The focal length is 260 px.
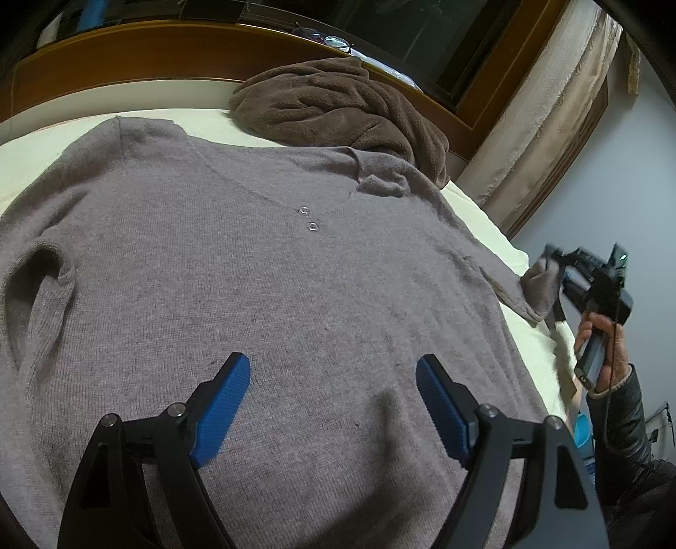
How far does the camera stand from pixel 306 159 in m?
0.261

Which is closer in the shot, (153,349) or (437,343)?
(153,349)

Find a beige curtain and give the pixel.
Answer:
[549,106]

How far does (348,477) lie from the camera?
9.3 cm

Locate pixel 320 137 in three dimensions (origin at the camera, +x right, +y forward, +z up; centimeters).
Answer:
(-1.6, 29.4, 18.8)

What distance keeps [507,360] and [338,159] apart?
10.76 inches

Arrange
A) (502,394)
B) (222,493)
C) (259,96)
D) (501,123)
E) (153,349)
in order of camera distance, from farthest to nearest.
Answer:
1. (501,123)
2. (259,96)
3. (502,394)
4. (153,349)
5. (222,493)

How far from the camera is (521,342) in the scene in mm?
239

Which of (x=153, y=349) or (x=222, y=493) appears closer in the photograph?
(x=222, y=493)

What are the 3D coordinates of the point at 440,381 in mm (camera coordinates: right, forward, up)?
(41, 89, -37)

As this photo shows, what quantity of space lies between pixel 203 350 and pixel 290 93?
0.340 metres

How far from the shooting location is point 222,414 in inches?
3.14

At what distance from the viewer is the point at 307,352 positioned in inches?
5.07

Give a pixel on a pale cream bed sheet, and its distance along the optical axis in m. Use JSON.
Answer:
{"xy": [220, 123], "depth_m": 0.288}

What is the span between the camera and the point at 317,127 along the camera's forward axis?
29.1 centimetres

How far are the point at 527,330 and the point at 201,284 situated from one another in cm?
35.5

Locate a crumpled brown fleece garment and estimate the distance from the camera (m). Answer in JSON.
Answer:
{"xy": [338, 101], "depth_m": 0.291}

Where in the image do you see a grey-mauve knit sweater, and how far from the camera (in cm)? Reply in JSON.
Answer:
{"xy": [262, 270], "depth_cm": 15.1}

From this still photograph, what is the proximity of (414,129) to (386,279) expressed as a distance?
26.0 centimetres

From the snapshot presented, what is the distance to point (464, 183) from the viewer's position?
2.438ft

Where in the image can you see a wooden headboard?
(127,59)

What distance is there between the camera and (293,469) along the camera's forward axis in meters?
0.088
